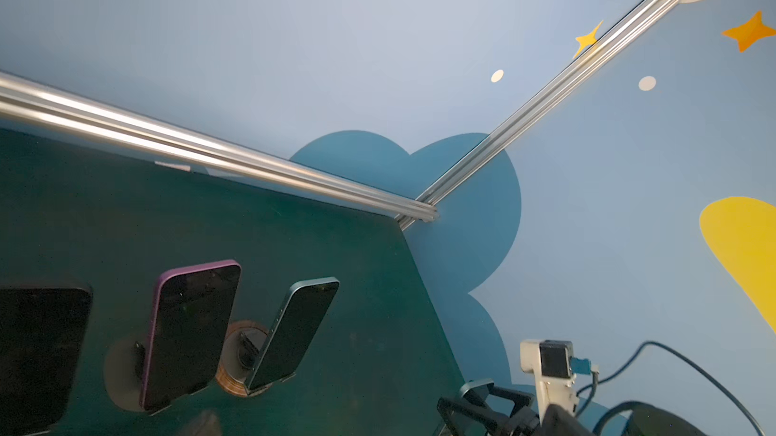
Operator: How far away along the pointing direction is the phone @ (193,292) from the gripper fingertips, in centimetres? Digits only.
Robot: 15.7
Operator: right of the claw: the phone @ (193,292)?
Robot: no
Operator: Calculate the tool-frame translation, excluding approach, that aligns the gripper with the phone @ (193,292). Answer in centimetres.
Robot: 15.2 left, 6.7 down
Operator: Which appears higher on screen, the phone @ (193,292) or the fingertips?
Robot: the phone @ (193,292)
